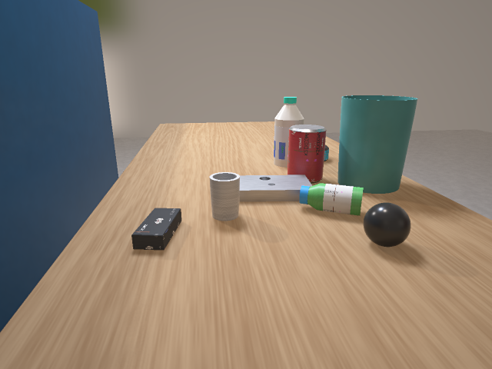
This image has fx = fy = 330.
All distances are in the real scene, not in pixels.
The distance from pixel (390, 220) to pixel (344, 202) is 10.9 centimeters.
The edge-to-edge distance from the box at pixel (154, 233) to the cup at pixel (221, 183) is 4.7 centimeters.
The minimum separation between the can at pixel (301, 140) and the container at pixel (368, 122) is 2.6 centimeters.
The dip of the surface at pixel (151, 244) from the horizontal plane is 90 deg.
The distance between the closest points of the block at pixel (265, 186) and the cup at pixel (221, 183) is 3.5 centimeters.
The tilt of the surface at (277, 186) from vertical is 89 deg.
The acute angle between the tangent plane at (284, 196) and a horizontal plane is 90 deg.
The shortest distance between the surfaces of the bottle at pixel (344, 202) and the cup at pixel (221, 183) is 9.9 centimeters.
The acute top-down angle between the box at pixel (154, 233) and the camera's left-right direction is 86 deg.
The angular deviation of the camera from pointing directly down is 71 deg.
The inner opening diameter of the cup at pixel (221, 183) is 3.7 centimeters.
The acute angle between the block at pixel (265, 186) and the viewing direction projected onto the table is 88 deg.
